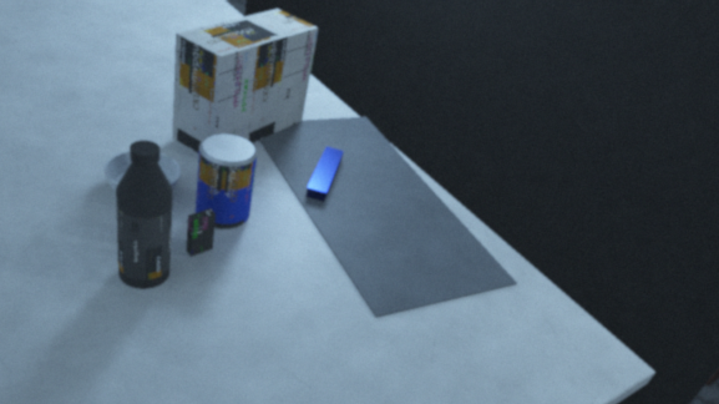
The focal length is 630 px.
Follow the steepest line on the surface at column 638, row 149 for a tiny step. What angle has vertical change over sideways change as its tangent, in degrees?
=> 90
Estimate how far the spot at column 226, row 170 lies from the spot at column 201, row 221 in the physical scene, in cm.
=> 7.2
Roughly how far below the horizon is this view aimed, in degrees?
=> 34
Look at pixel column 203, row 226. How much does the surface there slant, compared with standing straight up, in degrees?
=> 0
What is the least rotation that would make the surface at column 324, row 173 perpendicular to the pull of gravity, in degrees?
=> 1
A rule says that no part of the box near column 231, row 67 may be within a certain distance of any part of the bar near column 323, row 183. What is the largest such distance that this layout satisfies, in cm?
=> 9.7
